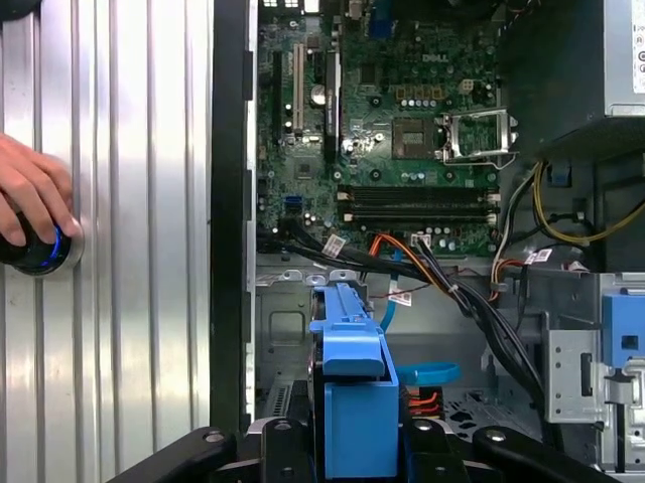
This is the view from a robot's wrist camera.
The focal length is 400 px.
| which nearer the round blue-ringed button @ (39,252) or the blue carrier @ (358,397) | blue carrier |
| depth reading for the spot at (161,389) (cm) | 42.8 |
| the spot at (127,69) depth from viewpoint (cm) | 42.8 |
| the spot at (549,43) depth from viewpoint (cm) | 33.8 |
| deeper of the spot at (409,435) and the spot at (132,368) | spot at (132,368) |
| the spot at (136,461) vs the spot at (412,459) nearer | spot at (412,459) |
